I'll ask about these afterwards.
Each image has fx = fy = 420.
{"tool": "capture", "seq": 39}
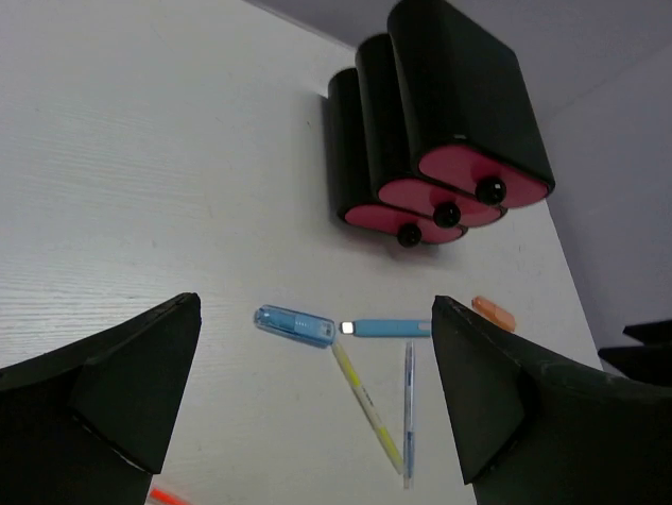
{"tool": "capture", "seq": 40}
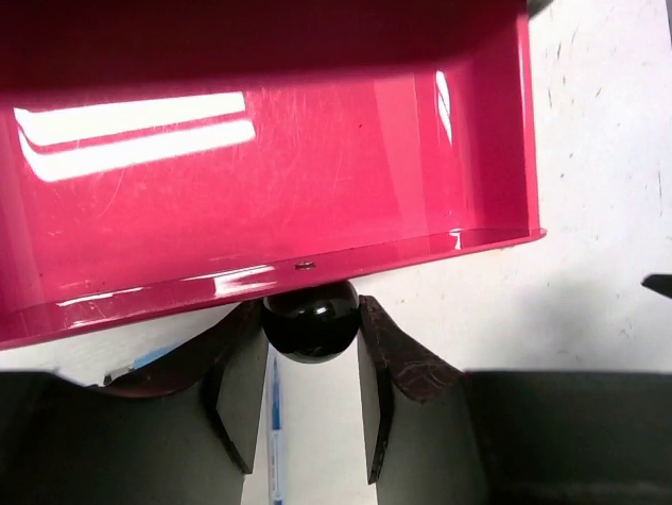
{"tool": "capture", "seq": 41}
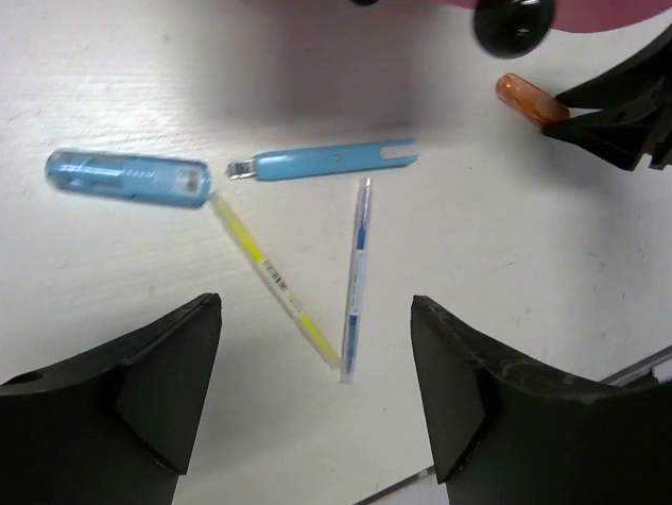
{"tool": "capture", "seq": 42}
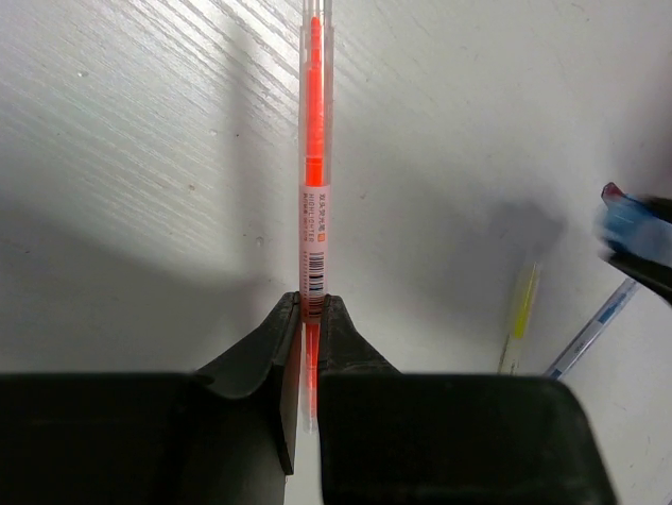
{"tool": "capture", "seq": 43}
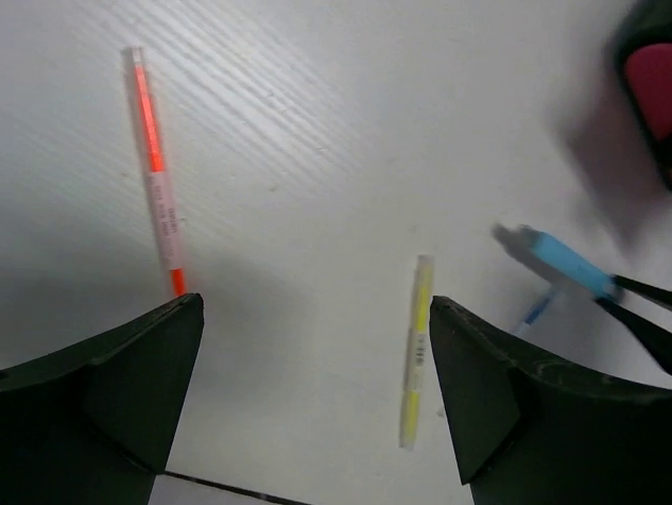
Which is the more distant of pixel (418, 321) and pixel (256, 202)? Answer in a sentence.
For pixel (418, 321) versus pixel (256, 202), the deeper object is pixel (418, 321).
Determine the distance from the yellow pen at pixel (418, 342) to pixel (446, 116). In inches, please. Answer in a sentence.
The straight-line distance between the yellow pen at pixel (418, 342) and pixel (446, 116) is 6.1 inches.
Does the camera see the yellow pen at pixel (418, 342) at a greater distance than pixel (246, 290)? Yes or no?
yes
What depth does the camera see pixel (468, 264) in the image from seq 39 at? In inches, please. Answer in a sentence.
The camera sees pixel (468, 264) in the image from seq 39 at a depth of 24.6 inches.
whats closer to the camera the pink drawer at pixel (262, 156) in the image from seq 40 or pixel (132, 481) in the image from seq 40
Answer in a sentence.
Of the pink drawer at pixel (262, 156) in the image from seq 40 and pixel (132, 481) in the image from seq 40, the one in front from the camera's view is pixel (132, 481) in the image from seq 40.
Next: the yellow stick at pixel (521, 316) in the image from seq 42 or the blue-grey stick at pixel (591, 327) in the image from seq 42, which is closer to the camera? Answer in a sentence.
Comparing how far the yellow stick at pixel (521, 316) in the image from seq 42 and the blue-grey stick at pixel (591, 327) in the image from seq 42 are from the camera, the nearer is the yellow stick.
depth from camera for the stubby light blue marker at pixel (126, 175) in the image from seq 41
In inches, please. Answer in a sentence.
The estimated depth of the stubby light blue marker at pixel (126, 175) in the image from seq 41 from the camera is 9.1 inches.
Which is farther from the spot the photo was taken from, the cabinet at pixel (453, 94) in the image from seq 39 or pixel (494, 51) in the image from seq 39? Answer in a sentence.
From the camera's viewpoint, the farther of the cabinet at pixel (453, 94) in the image from seq 39 and pixel (494, 51) in the image from seq 39 is pixel (494, 51) in the image from seq 39.
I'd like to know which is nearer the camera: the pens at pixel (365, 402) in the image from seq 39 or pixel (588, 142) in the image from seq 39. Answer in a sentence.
The pens at pixel (365, 402) in the image from seq 39 and pixel (588, 142) in the image from seq 39 differ in depth, and the closer of them is the pens at pixel (365, 402) in the image from seq 39.
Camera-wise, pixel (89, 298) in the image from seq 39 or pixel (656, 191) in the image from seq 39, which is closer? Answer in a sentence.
Between pixel (89, 298) in the image from seq 39 and pixel (656, 191) in the image from seq 39, the one that comes first in depth is pixel (89, 298) in the image from seq 39.
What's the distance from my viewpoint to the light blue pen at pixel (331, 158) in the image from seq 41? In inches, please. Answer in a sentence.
The depth of the light blue pen at pixel (331, 158) in the image from seq 41 is 11.4 inches.
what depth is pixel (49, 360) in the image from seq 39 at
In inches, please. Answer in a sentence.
Measured from the camera, pixel (49, 360) in the image from seq 39 is 3.3 inches away.
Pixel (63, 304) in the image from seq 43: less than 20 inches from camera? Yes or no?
yes
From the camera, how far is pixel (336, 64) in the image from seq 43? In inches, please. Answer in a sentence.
From the lens, pixel (336, 64) in the image from seq 43 is about 8.8 inches away.
